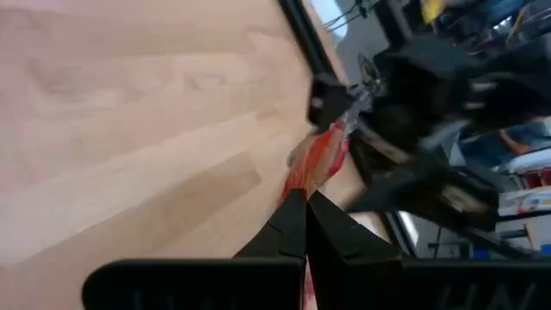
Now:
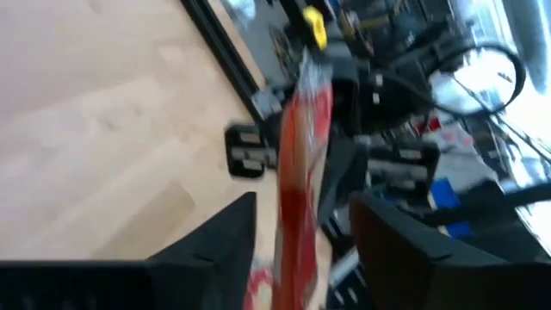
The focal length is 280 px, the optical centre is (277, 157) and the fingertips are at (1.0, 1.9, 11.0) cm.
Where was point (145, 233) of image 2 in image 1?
[207, 193]
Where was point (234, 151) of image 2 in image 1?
[314, 101]
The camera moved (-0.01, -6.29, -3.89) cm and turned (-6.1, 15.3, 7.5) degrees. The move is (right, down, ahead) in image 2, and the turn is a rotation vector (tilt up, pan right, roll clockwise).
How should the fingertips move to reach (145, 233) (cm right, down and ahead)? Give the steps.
Same point in image 1: (207, 193)
Lens distortion: small
Corrected for the turn = (207, 193) rotated by (6.1, -15.3, -7.5) degrees = (125, 180)
Parallax in y = 180 − 233 = -53 px
Pixels from centre = 180 − 157 = 23 px
Depth = (focal length × move down − pixels from centre × move ahead) / parallax = (280 × (-6.29) − 23 × (-3.89)) / (-53) = (-1761.2 − (-89.47)) / (-53) = -1671.73 / (-53) = 31.5 cm
Right of the camera ≈ -15.0 cm
Down from the camera ≈ 8.6 cm
From the fingertips = (right, down, depth) − fingertips = (-15.0, 8.6, 31.5) − (1.0, 1.9, 11.0) = (-16.0, 6.7, 20.5) cm
Between the fingers? no
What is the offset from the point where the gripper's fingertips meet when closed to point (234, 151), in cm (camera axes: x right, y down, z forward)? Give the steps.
Same point in image 1: (314, 101)
Lens distortion: small
Corrected for the turn = (314, 101) rotated by (6.1, -15.3, -7.5) degrees = (229, 69)
Parallax in y = 69 − 151 = -82 px
Pixels from centre = 69 − 157 = -88 px
Depth = (focal length × move down − pixels from centre × move ahead) / parallax = (280 × (-6.29) − (-88) × (-3.89)) / (-82) = (-1761.2 − 342.32) / (-82) = -2103.52 / (-82) = 25.7 cm
Right of the camera = (x − centre x) × depth / focal length = (234 − 277) × 25.7 / 280 = -3.9 cm
Down from the camera = (y − centre y) × depth / focal length = (151 − 157) × 25.7 / 280 = -0.6 cm
From the fingertips = (right, down, depth) − fingertips = (-3.9, -0.6, 25.7) − (1.0, 1.9, 11.0) = (-4.9, -2.5, 14.7) cm
Between the fingers? no
